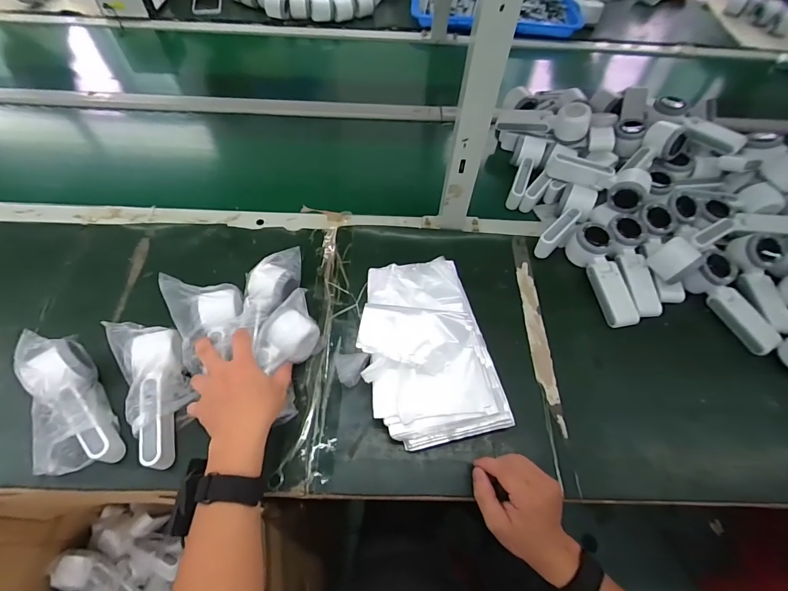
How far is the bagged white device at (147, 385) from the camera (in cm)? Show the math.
Edge pixels: (128, 321), (165, 469)
Physical size ≈ 18.4 cm
Apparent size = √((165 − 128)² + (469 − 321)²) = 153 px
Focal length ≈ 390 px
Distance from the camera = focal length × physical size / apparent size = 390 × 18.4 / 153 = 46.9 cm
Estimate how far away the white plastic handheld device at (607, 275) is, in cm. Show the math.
Edge pixels: (580, 225), (618, 328)
Physical size ≈ 17.0 cm
Apparent size = √((618 − 580)² + (328 − 225)²) = 110 px
Distance from the camera = focal length × physical size / apparent size = 390 × 17.0 / 110 = 60.3 cm
